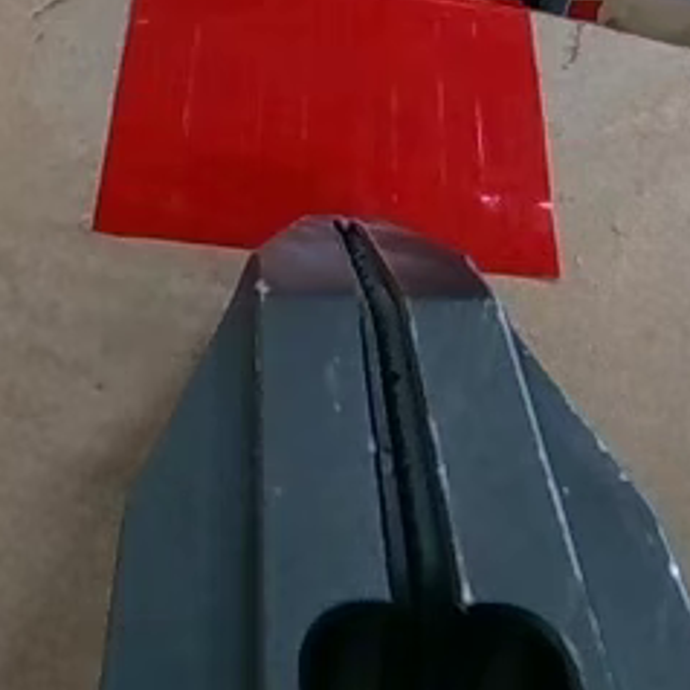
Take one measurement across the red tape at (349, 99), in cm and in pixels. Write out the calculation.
Actual span ≈ 4.8 cm
Edges: (116, 76), (543, 119)
Apparent span = sqrt((543 - 116)^2 + (119 - 76)^2) = 429 px
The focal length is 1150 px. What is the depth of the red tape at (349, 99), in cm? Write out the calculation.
Distance = focal length * actual span / apparent span = 1150 * 4.8 / 429 = 12.9 cm
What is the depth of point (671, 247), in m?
0.124
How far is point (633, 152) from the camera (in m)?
0.130
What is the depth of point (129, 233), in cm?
11.3
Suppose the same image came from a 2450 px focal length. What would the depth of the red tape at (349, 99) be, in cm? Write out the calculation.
Distance = focal length * actual span / apparent span = 2450 * 4.8 / 429 = 27.4 cm
